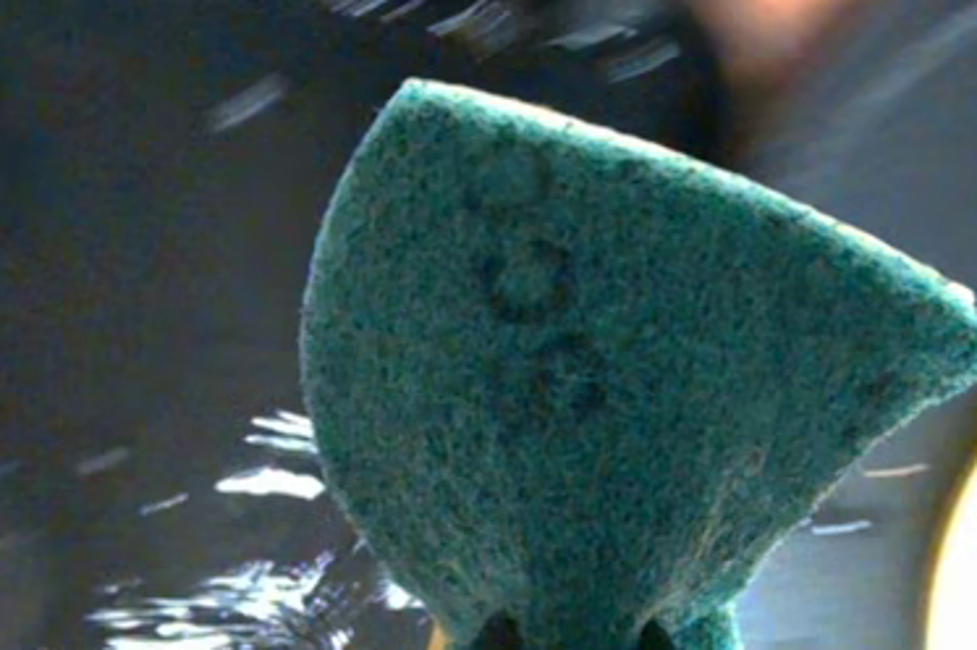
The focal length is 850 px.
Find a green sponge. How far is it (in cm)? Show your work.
Location: (622, 347)
Opposite edges: (310, 281), (780, 535)
Size in pixels = sqrt((780 - 310)**2 + (535 - 281)**2) = 534 px
Real size ~ 5.5 cm
Distance from the camera = focal length * real size / size in pixels = 850 * 5.5 / 534 = 8.8 cm
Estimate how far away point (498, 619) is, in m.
0.089
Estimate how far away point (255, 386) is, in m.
0.189
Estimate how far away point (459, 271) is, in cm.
8.1
